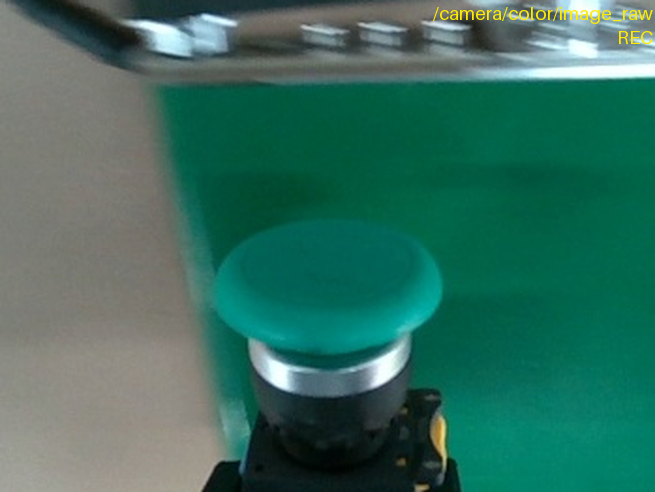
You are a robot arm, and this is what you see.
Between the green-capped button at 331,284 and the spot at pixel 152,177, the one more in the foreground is the green-capped button at 331,284.
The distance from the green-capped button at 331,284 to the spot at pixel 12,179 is 18 centimetres.
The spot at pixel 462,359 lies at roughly 20 centimetres from the camera.
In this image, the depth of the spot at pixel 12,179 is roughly 27 centimetres.
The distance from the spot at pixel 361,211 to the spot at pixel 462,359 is 5 centimetres.
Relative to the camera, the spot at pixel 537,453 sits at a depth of 22 centimetres.
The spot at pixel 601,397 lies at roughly 20 centimetres from the camera.
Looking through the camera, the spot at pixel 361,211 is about 19 centimetres away.
